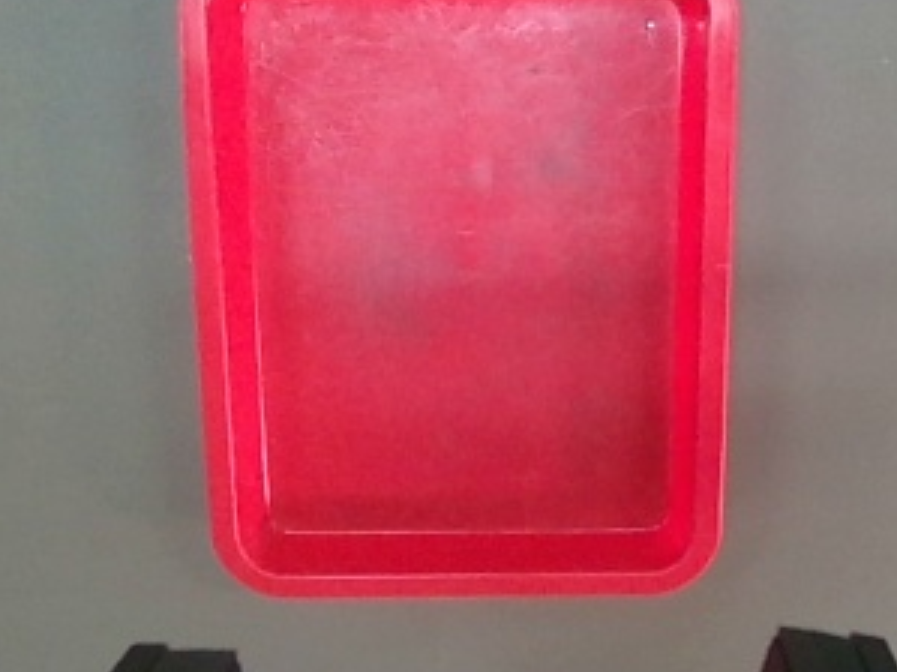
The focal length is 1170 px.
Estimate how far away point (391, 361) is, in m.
0.61
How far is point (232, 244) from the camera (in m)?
0.58
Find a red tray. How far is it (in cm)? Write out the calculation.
Location: (463, 142)
Opposite edges: (196, 267), (727, 267)
Size in pixels = 727 − 196 = 531 px
Actual size ≈ 26.3 cm
Depth = focal length × actual size / size in pixels = 1170 × 26.3 / 531 = 57.9 cm
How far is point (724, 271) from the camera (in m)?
0.58
